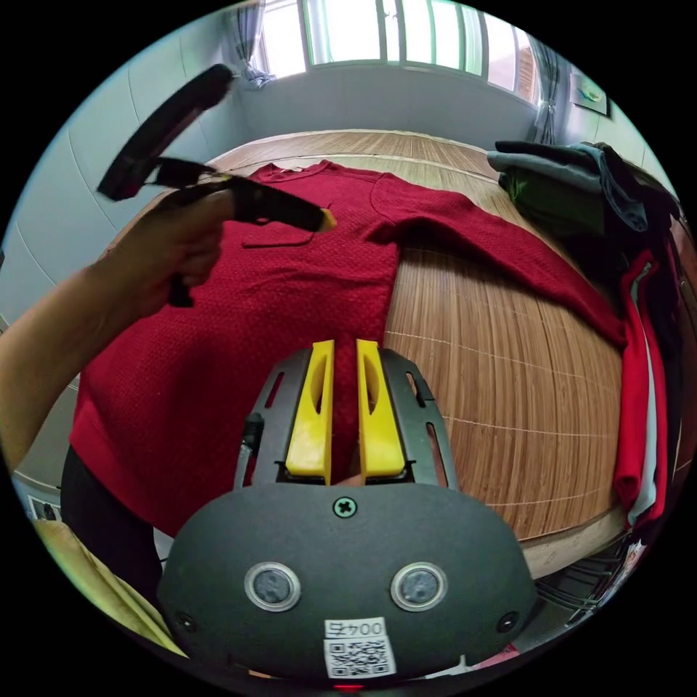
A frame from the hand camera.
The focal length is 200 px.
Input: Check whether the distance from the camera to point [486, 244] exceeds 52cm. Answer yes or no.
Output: no
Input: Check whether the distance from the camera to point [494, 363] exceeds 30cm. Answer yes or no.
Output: no
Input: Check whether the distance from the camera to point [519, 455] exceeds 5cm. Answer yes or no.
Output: yes
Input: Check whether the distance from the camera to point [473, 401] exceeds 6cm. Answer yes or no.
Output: yes
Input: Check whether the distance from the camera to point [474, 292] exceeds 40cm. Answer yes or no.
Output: no
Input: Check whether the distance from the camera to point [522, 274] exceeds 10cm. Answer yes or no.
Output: yes
